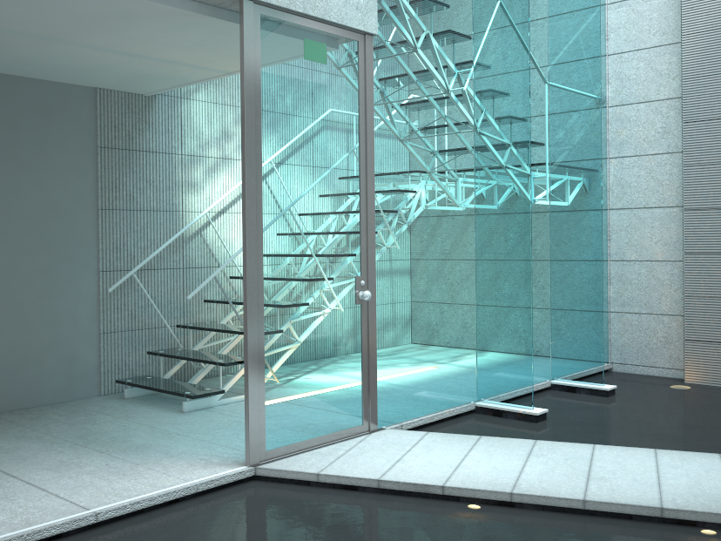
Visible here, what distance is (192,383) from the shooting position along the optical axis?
4.81m

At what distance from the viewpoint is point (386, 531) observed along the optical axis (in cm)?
279

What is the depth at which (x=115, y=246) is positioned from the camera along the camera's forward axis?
506 centimetres

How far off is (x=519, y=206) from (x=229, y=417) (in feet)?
6.74

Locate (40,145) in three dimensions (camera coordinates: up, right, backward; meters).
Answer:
(0.77, -1.96, -4.68)

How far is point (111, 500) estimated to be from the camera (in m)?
2.96

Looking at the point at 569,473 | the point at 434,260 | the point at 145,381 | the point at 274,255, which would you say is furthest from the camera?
the point at 145,381

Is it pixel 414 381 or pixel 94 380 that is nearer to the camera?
pixel 414 381

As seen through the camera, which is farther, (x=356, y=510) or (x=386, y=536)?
(x=356, y=510)

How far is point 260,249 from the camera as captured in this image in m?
3.42

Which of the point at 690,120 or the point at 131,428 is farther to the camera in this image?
the point at 690,120

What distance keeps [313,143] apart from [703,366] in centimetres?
347

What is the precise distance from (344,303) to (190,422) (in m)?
1.16

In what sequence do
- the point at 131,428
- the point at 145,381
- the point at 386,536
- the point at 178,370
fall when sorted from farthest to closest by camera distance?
the point at 178,370 → the point at 145,381 → the point at 131,428 → the point at 386,536

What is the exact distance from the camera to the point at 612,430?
166 inches

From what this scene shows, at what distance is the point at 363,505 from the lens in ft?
10.0

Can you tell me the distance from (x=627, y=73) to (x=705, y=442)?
3.12 meters

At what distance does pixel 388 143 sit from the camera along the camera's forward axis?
13.4ft

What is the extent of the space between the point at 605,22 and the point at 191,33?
12.1 ft

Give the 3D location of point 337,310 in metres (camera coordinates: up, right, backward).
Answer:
(-0.20, -0.11, -3.80)

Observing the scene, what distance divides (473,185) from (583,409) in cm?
153

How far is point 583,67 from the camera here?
204 inches

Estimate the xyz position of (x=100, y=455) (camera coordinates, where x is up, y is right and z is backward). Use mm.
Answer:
(-860, -1211, -3601)
